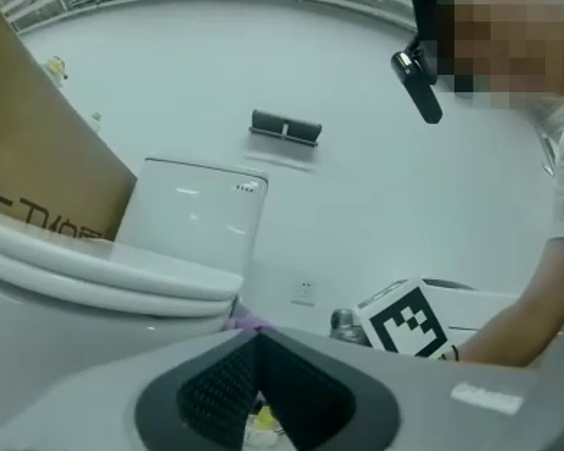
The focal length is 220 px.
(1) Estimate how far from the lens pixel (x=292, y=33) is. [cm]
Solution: 120.0 centimetres.
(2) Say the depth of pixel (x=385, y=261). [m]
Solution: 0.824 metres.
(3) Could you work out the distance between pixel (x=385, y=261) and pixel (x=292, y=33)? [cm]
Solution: 152.8 centimetres.
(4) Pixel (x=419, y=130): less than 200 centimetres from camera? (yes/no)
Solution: Yes.
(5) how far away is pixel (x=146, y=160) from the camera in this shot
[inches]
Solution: 20.8 inches.
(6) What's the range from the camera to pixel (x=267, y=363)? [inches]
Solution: 3.8 inches.
